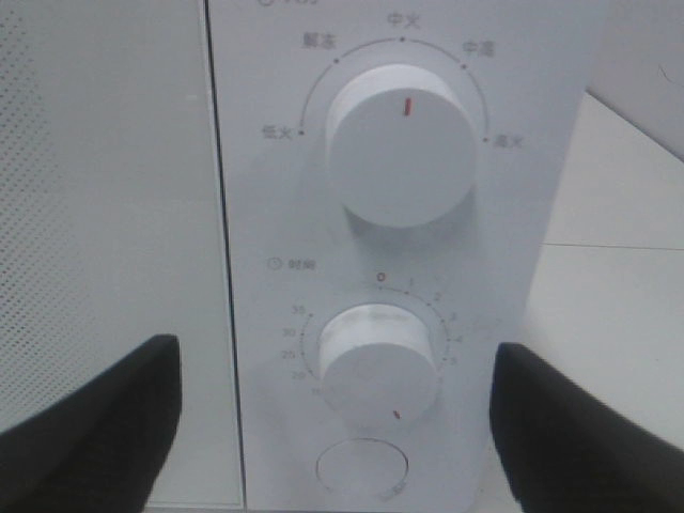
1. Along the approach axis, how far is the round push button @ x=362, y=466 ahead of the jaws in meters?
0.061 m
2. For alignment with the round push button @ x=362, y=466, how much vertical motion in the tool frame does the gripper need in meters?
down: 0.084 m
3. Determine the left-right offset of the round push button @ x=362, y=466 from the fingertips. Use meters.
right: 0.009 m
